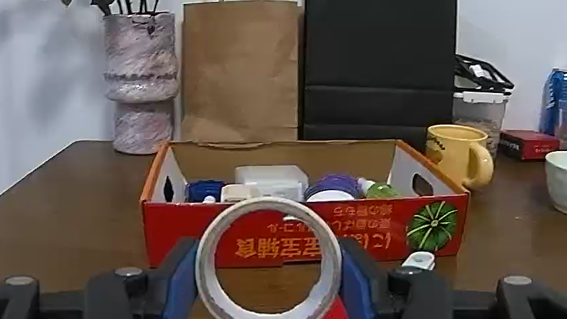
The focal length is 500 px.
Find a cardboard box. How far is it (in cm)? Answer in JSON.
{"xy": [431, 204], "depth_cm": 48.3}
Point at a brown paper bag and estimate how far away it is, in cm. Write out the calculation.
Location: (240, 48)
Edge pixels: (182, 48), (297, 48)
Size in the image = 297 − 182 = 115 px
Real size ≈ 20.8 cm
Distance from the camera = focal length × real size ÷ size in the image = 500 × 20.8 ÷ 115 = 90.4 cm
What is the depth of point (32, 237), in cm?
52.0
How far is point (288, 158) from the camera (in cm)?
69.3
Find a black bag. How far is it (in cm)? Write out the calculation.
Location: (379, 30)
Edge pixels: (303, 27), (456, 34)
Size in the image = √((456 − 303)² + (34 − 27)²) = 153 px
Real size ≈ 25.7 cm
Distance from the camera = focal length × real size ÷ size in the image = 500 × 25.7 ÷ 153 = 84.0 cm
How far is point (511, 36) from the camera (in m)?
0.90
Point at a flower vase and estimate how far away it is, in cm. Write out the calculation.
Location: (139, 42)
Edge pixels: (106, 84), (178, 83)
Size in the image = √((178 − 106)² + (84 − 83)²) = 72 px
Real size ≈ 12.6 cm
Distance from the camera = focal length × real size ÷ size in the image = 500 × 12.6 ÷ 72 = 87.5 cm
